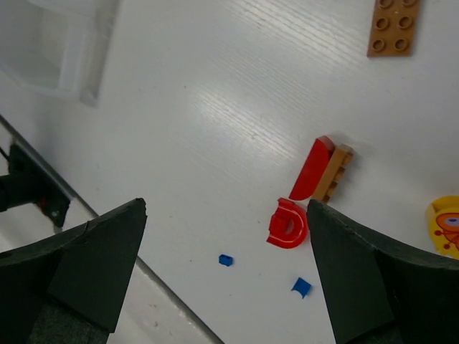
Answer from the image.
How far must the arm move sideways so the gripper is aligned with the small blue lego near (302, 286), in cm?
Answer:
8.0 centimeters right.
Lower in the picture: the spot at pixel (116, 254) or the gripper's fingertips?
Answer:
The spot at pixel (116, 254).
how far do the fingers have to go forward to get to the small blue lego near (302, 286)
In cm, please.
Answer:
Approx. 2.1 centimeters.
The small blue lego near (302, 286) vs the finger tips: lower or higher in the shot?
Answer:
Lower.
